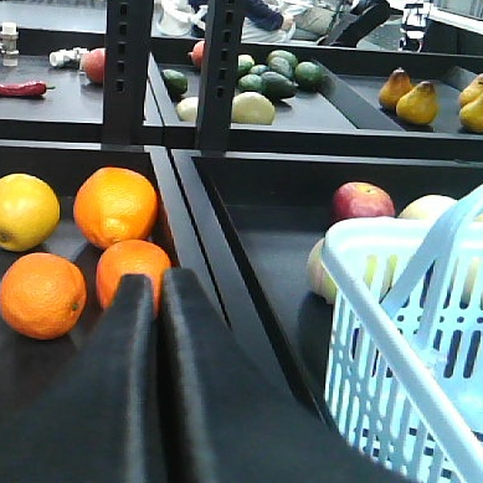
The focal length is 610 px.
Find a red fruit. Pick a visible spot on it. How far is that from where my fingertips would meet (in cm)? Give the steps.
Where the fingertips would meet: at (156, 312), depth ~ 12.0 cm
Red fruit: at (92, 61), depth ~ 132.5 cm
Forward = object depth - fingertip depth = 132.5 - 12.0 = 120.5 cm
Right of the fingertips ~ -13.6 cm
Down from the fingertips ~ -24.2 cm
Total distance = sqrt(forward**2 + right**2 + down**2) = sqrt(120.5**2 + (-13.6)**2 + (-24.2)**2) = 123.7 cm
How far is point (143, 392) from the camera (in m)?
0.080
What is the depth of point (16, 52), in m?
1.448
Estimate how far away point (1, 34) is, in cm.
140.5
